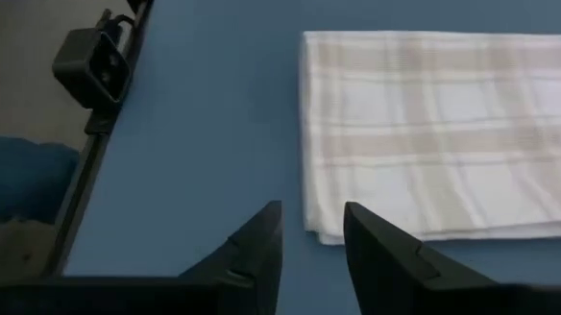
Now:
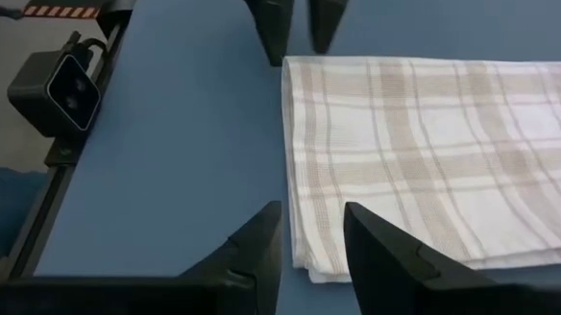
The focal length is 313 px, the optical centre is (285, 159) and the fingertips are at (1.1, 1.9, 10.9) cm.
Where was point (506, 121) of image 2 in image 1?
[525, 97]
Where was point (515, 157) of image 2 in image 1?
[530, 132]
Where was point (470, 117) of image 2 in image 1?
[487, 93]
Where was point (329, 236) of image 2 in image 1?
[339, 204]
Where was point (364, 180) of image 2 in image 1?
[376, 152]
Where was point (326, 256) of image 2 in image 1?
[336, 221]
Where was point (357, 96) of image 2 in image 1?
[374, 71]
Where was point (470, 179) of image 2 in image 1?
[481, 153]
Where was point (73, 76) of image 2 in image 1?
[107, 52]
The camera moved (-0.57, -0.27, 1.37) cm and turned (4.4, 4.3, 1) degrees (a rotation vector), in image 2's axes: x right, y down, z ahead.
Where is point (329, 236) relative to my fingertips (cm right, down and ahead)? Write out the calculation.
Same point in image 1: (339, 204)
Lens distortion: small
With the camera's turn undone = (339, 204) rotated by (-4.4, -4.3, -1) degrees = (317, 228)
Disparity in x = 317 - 329 = -12 px
Pixels from centre = 317 - 285 = 32 px
Depth = (focal length * move right - pixels from centre * move ahead) / disparity = (313 * (-0.57) - 32 * 1.37) / (-12) = (-178.41 - 43.84) / (-12) = -222.25 / (-12) = 18.5 cm
Right of the camera = (x - centre x) * depth / focal length = (329 - 285) * 18.5 / 313 = 2.6 cm
Down from the camera = (y - centre y) * depth / focal length = (236 - 159) * 18.5 / 313 = 4.6 cm
Offset = (right, down, depth) - fingertips = (2.6, 4.6, 18.5) - (1.1, 1.9, 10.9) = (1.5, 2.7, 7.6) cm
Between the fingers? no
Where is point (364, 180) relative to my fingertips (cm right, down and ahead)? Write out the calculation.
Same point in image 1: (376, 152)
Lens distortion: small
With the camera's turn undone = (376, 152) rotated by (-4.4, -4.3, -1) degrees = (351, 175)
Disparity in x = 351 - 364 = -13 px
Pixels from centre = 351 - 285 = 66 px
Depth = (focal length * move right - pixels from centre * move ahead) / disparity = (313 * (-0.57) - 66 * 1.37) / (-13) = (-178.41 - 90.42) / (-13) = -268.83 / (-13) = 20.7 cm
Right of the camera = (x - centre x) * depth / focal length = (364 - 285) * 20.7 / 313 = 5.2 cm
Down from the camera = (y - centre y) * depth / focal length = (180 - 159) * 20.7 / 313 = 1.4 cm
Offset = (right, down, depth) - fingertips = (5.2, 1.4, 20.7) - (1.1, 1.9, 10.9) = (4.1, -0.5, 9.8) cm
Between the fingers? no
